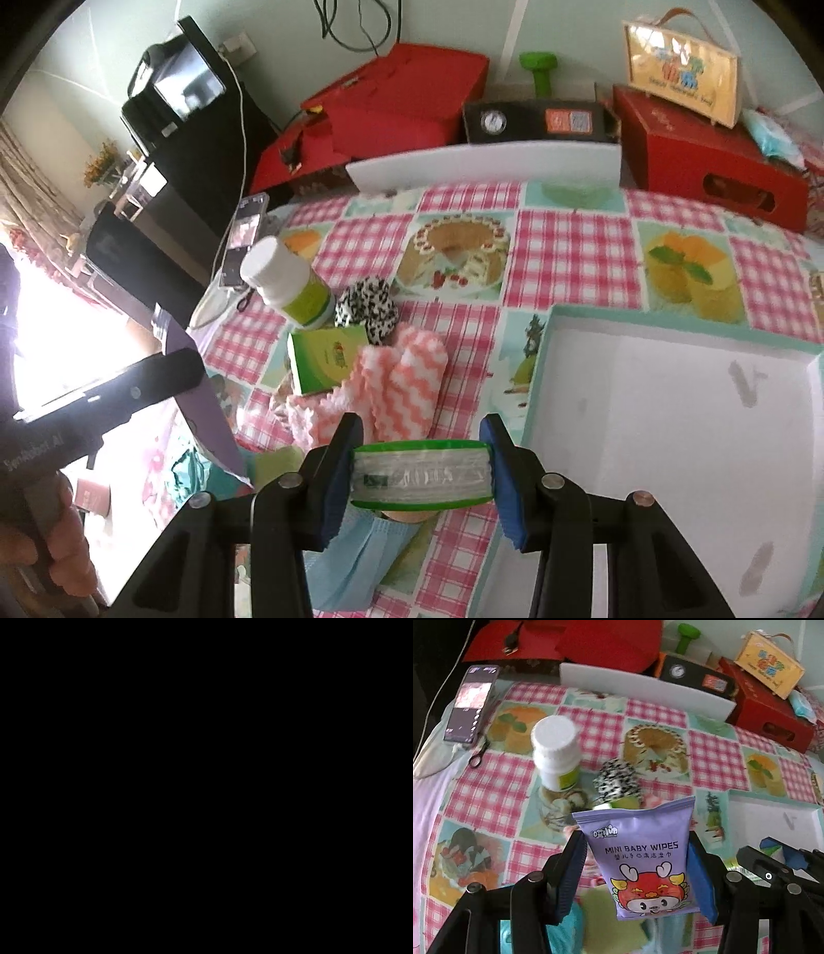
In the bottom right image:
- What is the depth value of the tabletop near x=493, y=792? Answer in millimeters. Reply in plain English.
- The tabletop near x=493, y=792 lies at roughly 275 millimeters from the camera.
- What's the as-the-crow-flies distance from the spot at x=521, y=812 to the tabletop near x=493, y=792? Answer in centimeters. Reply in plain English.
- The estimated distance from the tabletop near x=493, y=792 to the spot at x=521, y=812 is 5.5 centimeters.
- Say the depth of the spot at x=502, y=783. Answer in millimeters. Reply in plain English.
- In this image, the depth of the spot at x=502, y=783 is roughly 286 millimeters.
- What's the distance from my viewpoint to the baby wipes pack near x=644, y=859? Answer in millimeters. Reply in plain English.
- The distance between the lens and the baby wipes pack near x=644, y=859 is 110 millimeters.
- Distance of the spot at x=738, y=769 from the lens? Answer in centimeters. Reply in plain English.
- Measured from the camera, the spot at x=738, y=769 is 36.3 centimeters away.
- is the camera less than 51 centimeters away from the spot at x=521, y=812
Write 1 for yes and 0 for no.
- 1
